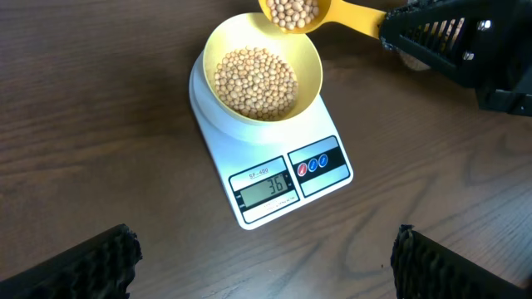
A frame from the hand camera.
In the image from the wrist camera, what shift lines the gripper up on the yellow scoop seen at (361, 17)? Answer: 2.8 inches to the right; 2.9 inches up
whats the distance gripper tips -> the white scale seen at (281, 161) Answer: roughly 8.4 inches
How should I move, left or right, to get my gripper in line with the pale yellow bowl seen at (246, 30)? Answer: left
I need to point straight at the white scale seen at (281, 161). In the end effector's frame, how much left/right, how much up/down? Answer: 0.6 inches to the right; 2.9 inches down
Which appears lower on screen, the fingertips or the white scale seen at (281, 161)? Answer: the fingertips
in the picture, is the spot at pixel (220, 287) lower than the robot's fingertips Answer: yes
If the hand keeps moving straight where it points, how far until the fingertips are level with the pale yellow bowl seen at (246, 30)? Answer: roughly 9.5 inches
